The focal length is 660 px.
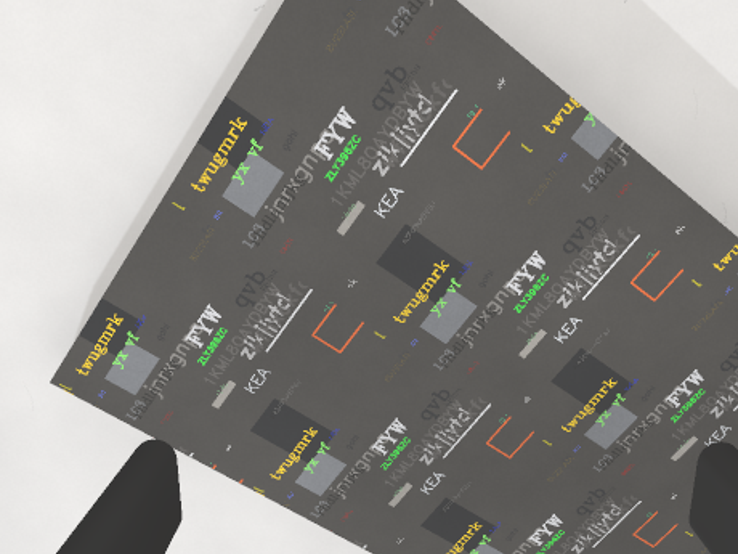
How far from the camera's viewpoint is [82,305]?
0.673 ft

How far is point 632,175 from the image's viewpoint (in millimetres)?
183

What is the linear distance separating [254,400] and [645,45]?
0.152 metres

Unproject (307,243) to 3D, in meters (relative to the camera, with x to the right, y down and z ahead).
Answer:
(-0.017, -0.009, 0.187)

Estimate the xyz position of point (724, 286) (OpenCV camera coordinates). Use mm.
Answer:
(106, 3, 195)

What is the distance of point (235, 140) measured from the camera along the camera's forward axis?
17.7cm

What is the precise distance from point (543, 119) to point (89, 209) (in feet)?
0.427

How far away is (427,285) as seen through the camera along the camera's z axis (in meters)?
0.192

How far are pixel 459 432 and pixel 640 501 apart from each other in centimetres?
7.0

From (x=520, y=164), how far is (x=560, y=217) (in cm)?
1.9

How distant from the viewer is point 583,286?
0.194m

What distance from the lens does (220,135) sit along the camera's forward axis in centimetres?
17.6

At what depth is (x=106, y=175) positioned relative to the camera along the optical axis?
0.192 m

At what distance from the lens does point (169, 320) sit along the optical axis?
0.193m
